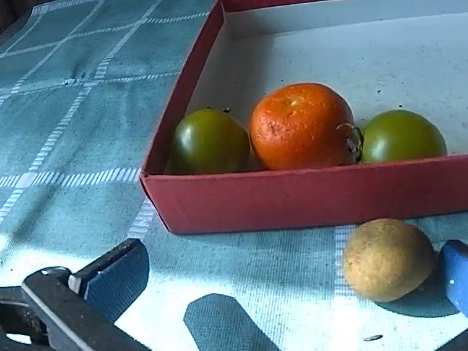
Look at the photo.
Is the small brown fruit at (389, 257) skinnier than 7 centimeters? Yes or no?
yes
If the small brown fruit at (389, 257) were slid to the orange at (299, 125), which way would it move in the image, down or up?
up
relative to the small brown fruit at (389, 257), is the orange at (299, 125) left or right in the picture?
left
